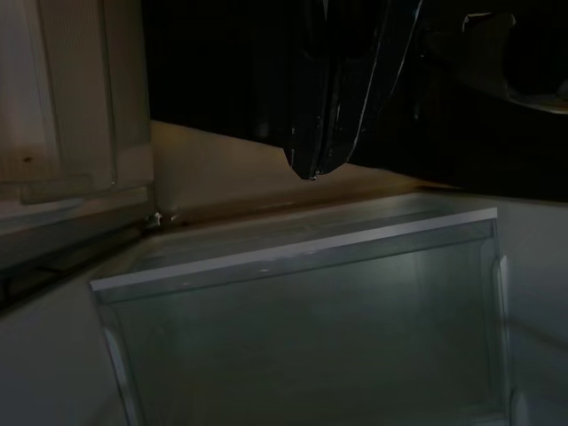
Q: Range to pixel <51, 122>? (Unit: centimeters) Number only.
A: 32.9
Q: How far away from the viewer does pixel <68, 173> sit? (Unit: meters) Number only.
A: 0.338
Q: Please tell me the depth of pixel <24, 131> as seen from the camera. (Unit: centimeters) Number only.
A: 31.2
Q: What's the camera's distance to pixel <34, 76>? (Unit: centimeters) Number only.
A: 31.8
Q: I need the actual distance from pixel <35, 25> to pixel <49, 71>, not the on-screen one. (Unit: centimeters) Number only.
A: 3.9
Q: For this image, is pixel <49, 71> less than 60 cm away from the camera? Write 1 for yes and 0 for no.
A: 1
